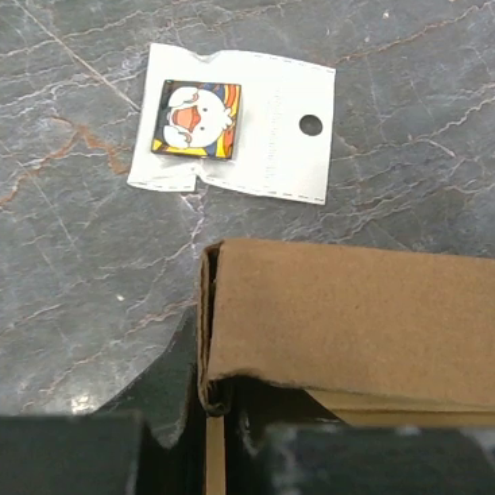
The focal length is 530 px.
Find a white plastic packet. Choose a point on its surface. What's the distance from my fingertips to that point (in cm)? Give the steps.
Where the fingertips would meet: at (217, 325), depth ≈ 14.9 cm
White plastic packet: at (281, 154), depth ≈ 17.1 cm
Forward = object depth - fingertip depth = 17.1 - 14.9 = 2.2 cm
Right of the fingertips ≈ 2.0 cm
Down from the fingertips ≈ -5.2 cm
Total distance = √(forward² + right² + down²) = √(2.2² + 2.0² + (-5.2)²) = 6.0 cm
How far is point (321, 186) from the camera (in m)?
0.17
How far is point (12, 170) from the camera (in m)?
0.17
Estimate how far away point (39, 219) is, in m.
0.17
